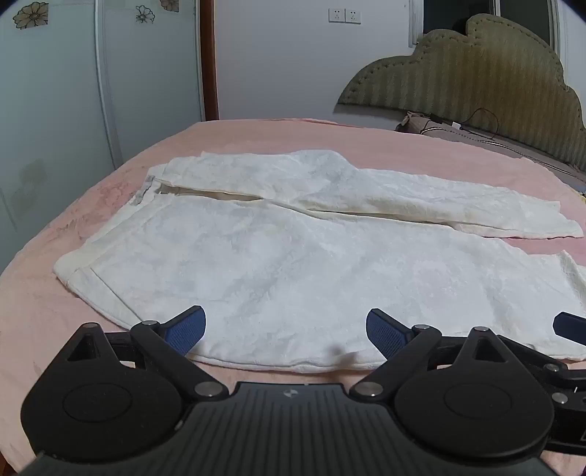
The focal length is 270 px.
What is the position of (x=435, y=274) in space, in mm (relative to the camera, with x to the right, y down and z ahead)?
(145, 26, 249)

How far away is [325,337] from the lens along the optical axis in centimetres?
19.0

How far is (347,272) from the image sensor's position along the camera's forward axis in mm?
249

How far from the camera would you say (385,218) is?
0.319 metres

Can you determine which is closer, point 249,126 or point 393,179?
point 393,179

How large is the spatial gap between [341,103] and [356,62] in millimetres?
279

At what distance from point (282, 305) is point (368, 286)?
79 millimetres

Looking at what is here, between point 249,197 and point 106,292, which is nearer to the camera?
point 106,292

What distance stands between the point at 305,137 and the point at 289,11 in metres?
1.225

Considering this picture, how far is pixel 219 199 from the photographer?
34.9 centimetres

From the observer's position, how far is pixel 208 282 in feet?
0.777

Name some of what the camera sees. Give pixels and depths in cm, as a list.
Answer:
- pink bed [73, 204]: 34.6 cm

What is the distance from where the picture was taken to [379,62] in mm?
1251

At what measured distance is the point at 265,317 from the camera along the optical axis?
0.672 feet

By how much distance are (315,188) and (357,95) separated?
4.479 feet

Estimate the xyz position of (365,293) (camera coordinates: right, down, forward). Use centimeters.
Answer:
(6.4, 3.8, 22.9)

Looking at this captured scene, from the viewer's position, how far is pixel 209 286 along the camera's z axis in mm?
232

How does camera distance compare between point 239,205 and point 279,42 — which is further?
point 279,42
